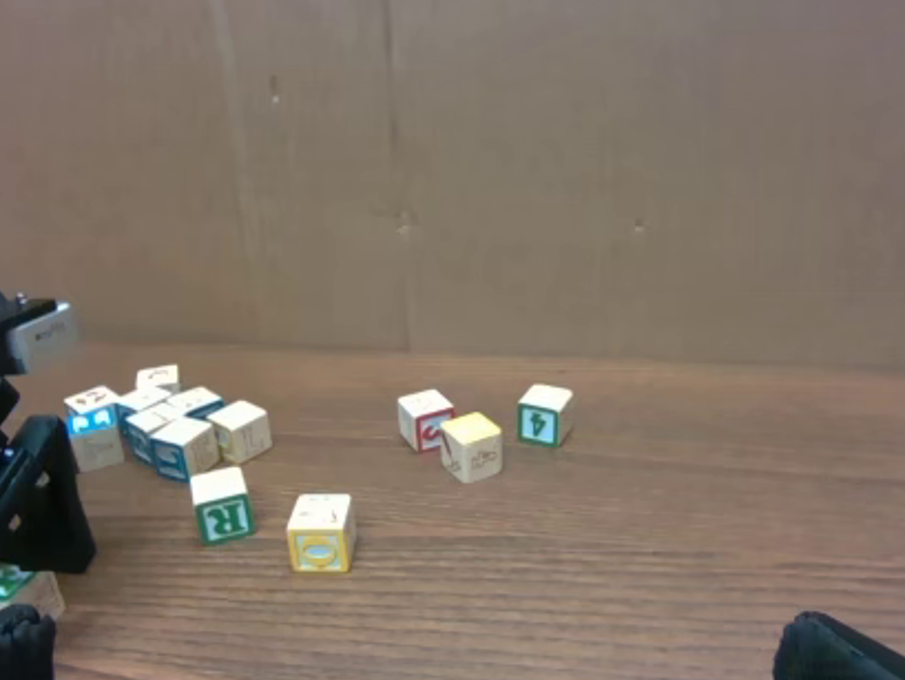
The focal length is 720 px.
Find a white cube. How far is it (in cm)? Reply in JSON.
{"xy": [423, 408], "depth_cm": 48.2}
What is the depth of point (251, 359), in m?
0.650
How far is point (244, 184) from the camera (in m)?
0.620
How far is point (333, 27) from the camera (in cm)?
54.8
